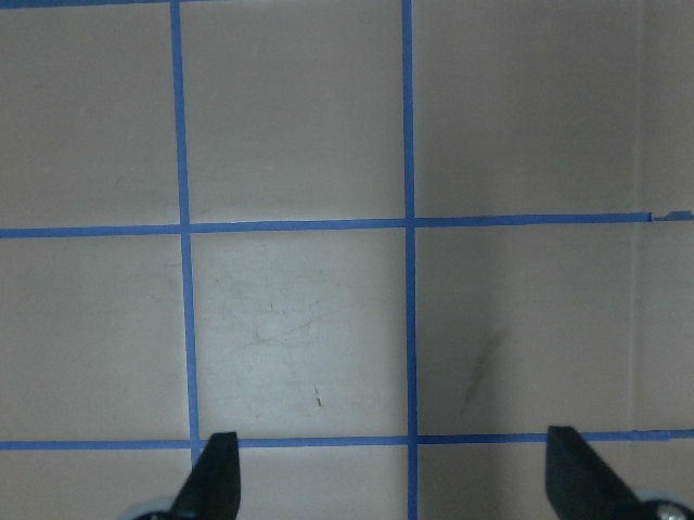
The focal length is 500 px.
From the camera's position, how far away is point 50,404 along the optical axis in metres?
0.554

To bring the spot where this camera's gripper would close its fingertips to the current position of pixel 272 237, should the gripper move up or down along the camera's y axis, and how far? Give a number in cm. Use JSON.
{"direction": "up", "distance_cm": 8.3}

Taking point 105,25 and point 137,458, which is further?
point 137,458

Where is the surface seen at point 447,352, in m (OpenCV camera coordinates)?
(0.106, 0.098, 0.545)

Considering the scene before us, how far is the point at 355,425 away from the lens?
55.3cm

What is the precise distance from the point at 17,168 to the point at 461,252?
480 mm

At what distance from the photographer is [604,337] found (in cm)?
54.2

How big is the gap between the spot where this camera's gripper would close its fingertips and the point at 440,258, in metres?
0.391

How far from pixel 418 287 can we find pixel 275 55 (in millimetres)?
285

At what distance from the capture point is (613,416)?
0.549m

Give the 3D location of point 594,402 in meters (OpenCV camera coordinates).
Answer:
(0.267, 0.154, 0.548)

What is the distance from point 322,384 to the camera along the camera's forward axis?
0.549 meters

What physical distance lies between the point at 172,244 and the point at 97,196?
0.310 feet

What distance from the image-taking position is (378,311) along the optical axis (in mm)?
542

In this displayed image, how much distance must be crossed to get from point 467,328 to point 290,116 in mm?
295

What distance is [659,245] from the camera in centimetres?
53.4

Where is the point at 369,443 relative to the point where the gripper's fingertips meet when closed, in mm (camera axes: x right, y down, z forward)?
(9, 143, 394)

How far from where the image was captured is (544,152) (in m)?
0.527

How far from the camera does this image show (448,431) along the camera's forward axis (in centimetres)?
55.2

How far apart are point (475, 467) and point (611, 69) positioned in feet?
1.469

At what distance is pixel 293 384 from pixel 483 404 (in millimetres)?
209

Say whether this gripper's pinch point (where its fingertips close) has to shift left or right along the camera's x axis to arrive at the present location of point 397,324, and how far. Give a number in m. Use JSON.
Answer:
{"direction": "right", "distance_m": 0.039}

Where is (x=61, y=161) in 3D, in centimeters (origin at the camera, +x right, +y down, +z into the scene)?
(-30.6, -10.6, 53.2)

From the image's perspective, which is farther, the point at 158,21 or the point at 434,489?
the point at 434,489
